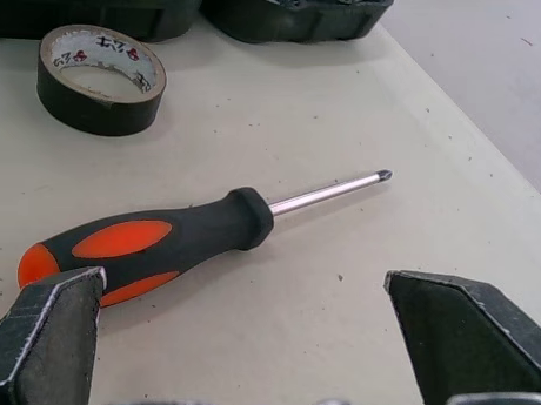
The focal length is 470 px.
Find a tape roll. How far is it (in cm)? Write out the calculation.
Pixel: (89, 110)
Endpoints: (38, 66), (161, 96)
Size in pixels = √((161 - 38)² + (96 - 66)²) = 127 px
Physical size ≈ 4.9 cm
Depth = focal length × physical size / size in pixels = 470 × 4.9 / 127 = 18.1 cm
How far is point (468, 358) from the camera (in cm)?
7.4
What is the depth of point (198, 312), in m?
0.167
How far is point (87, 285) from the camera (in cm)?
9.2
